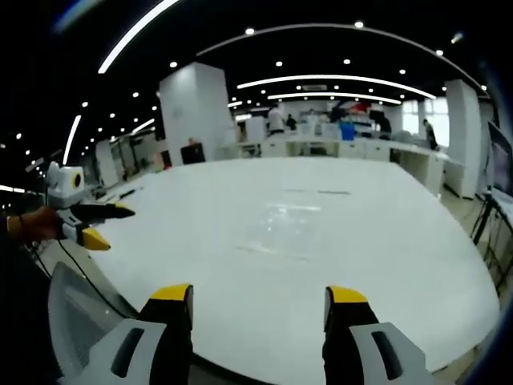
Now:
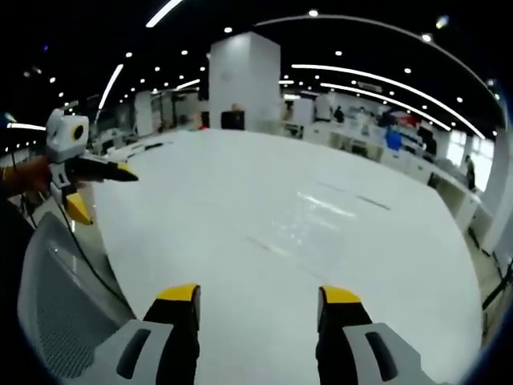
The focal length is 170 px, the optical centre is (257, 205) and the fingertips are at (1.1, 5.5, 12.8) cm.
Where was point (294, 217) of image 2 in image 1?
[271, 223]
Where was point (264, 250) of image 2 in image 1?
[253, 254]
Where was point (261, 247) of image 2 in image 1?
[250, 252]
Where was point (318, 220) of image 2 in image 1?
[294, 220]
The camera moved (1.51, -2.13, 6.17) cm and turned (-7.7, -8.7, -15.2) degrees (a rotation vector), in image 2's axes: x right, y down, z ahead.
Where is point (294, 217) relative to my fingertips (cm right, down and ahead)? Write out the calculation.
Match in image 1: (271, 223)
Lens distortion: small
Without the rotation = (271, 223) rotated by (7.7, 8.7, 15.2) degrees = (295, 207)
Shift in y = 207 - 217 = -10 px
Pixels from centre = 207 - 205 = 2 px
Depth = (focal length * move down - pixels from centre * move ahead) / shift = (170 * (-2.13) - 2 * 6.17) / (-10) = (-362.1 - 12.34) / (-10) = -374.44 / (-10) = 37.4 cm
Right of the camera ~ 8.3 cm
Down from the camera ~ 2.8 cm
From the fingertips = (right, down, depth) - fingertips = (8.3, 2.8, 37.4) - (1.1, 5.5, 12.8) = (7.2, -2.7, 24.6) cm
Is that point where the fingertips would close? no
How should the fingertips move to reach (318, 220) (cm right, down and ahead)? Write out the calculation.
Match in image 1: (294, 220)
Lens distortion: too large to triangulate
Depth ~ 36.0 cm
Right of the camera ~ 13.6 cm
Down from the camera ~ 3.5 cm
From the fingertips = (right, down, depth) - fingertips = (13.6, 3.5, 36.0) - (1.1, 5.5, 12.8) = (12.5, -2.0, 23.2) cm
Is that point where the fingertips would close? no
